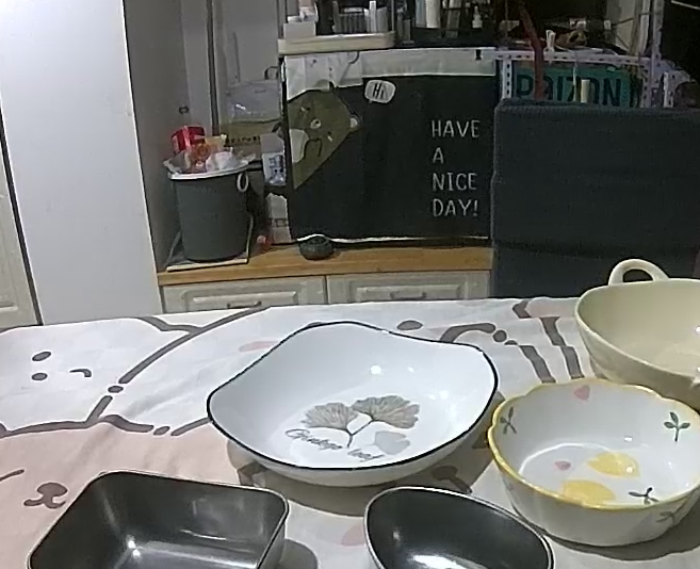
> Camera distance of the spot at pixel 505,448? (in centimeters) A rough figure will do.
46 centimeters
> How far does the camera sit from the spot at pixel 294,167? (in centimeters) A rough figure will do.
230 centimeters
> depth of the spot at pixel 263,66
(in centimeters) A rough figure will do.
252 centimeters
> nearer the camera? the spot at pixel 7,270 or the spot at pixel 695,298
the spot at pixel 695,298
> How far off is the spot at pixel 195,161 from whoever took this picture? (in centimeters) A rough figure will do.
231 centimeters
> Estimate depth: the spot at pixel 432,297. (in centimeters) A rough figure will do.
231 centimeters
